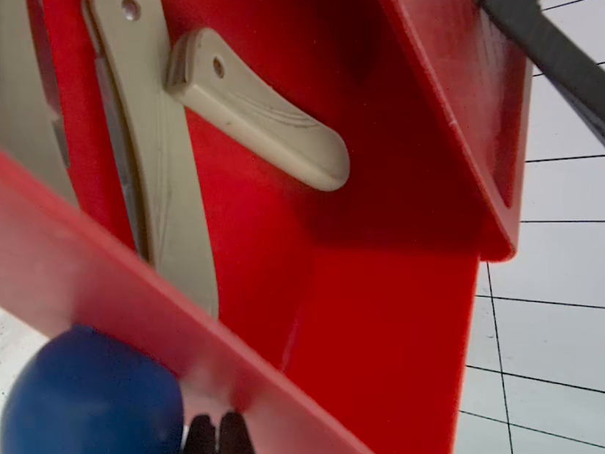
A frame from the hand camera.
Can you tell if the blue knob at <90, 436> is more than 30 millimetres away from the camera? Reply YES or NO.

YES

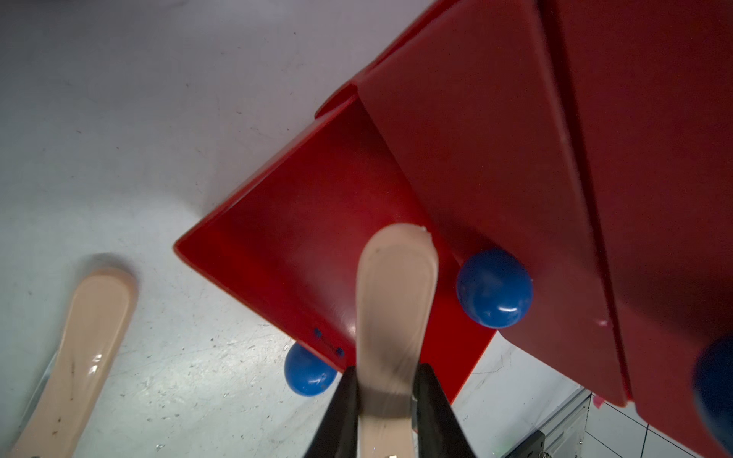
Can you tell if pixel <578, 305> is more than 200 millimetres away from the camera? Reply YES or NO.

NO

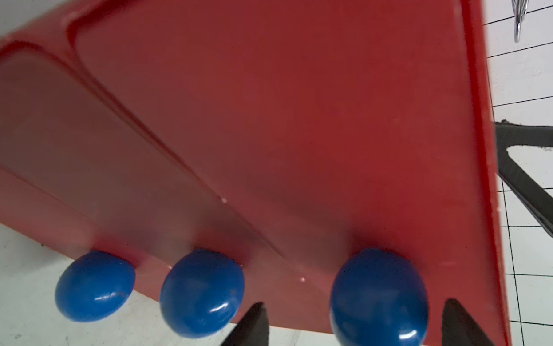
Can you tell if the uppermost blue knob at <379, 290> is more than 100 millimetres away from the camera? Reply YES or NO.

NO

